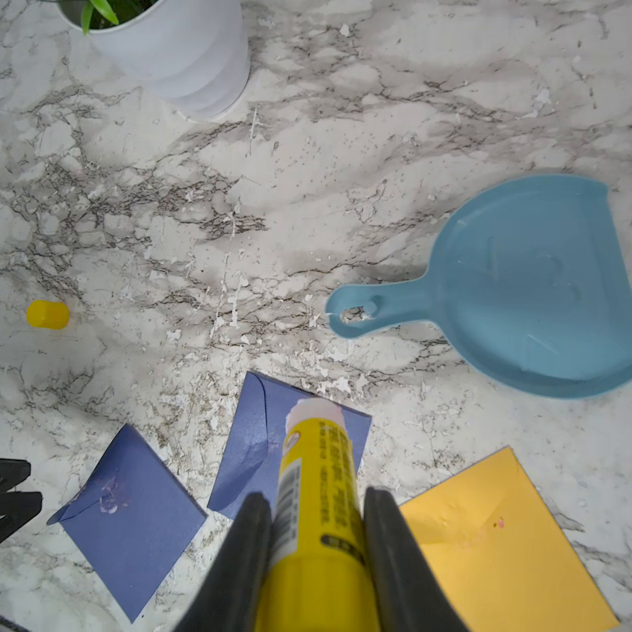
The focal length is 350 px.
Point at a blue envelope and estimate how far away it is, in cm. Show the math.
Pixel: (132, 519)
Endpoints: (90, 475), (171, 569)
Span in pixels = √((171 − 90)² + (569 − 475)²) = 124 px
True span ≈ 11.1 cm
Depth = focal length × true span / span in pixels = 350 × 11.1 / 124 = 31.3 cm
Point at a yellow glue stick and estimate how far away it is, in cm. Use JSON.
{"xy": [318, 595], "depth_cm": 5.8}
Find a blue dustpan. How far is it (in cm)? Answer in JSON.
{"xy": [522, 288], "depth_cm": 25.9}
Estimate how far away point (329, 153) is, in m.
0.317
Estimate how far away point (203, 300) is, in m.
0.329
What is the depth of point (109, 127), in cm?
39.2
